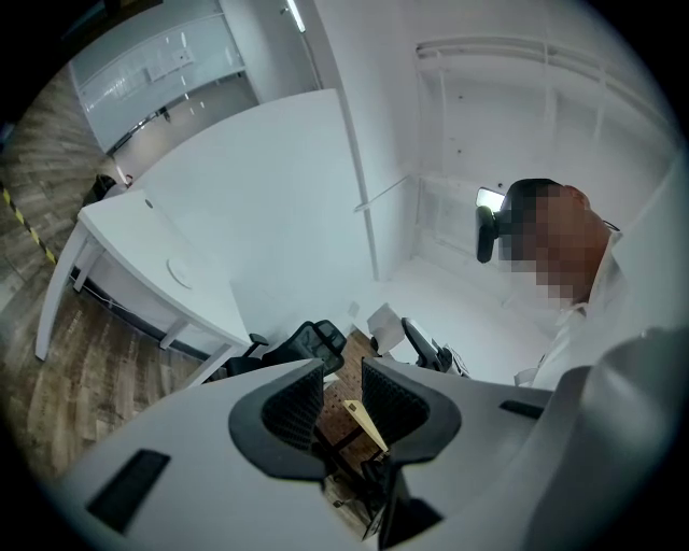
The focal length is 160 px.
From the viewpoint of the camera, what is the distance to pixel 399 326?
0.253 metres

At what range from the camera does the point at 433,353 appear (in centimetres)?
22.8

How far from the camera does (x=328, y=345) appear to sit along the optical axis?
1296 mm

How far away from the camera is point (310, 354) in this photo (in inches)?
49.23

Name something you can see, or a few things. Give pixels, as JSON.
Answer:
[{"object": "white desk", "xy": [162, 249]}]
